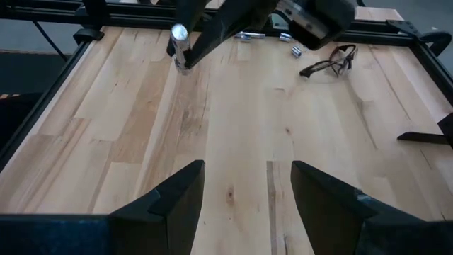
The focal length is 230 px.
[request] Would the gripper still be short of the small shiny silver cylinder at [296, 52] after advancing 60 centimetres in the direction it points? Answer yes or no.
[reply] no
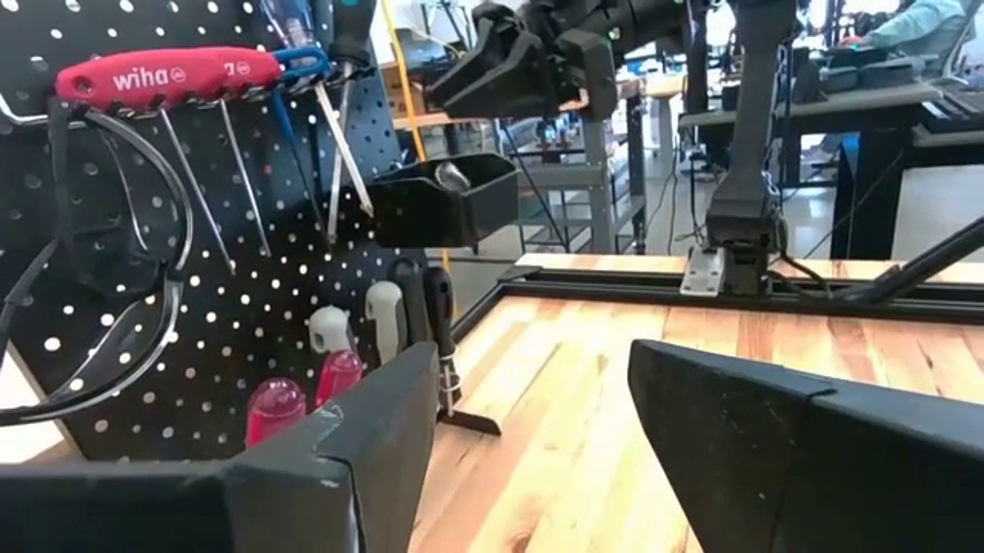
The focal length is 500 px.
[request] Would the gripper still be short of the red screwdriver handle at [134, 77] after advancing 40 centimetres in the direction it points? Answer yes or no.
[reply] no
